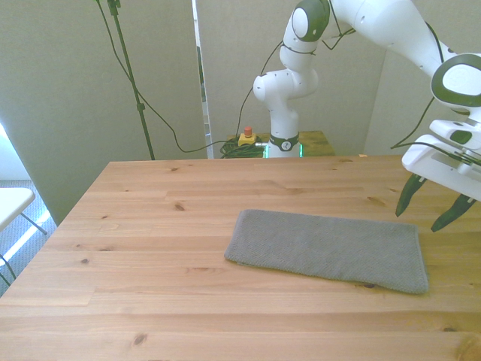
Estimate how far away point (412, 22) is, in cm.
61.6
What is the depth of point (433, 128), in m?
0.549
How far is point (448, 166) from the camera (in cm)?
54.9
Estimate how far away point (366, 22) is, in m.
0.641
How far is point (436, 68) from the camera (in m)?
0.647
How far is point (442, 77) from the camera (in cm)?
53.8
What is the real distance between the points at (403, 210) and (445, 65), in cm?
28.6
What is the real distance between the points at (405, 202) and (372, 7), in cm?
41.5
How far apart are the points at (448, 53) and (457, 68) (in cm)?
14.7
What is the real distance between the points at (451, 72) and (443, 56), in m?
0.145
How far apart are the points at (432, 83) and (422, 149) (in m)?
0.133
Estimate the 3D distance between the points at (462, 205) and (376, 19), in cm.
42.2
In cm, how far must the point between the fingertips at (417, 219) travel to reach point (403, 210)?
4.7
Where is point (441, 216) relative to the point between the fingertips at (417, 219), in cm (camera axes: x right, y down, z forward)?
4.7, -0.7, -0.7
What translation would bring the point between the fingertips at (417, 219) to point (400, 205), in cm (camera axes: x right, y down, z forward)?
-4.1, -3.1, -1.1
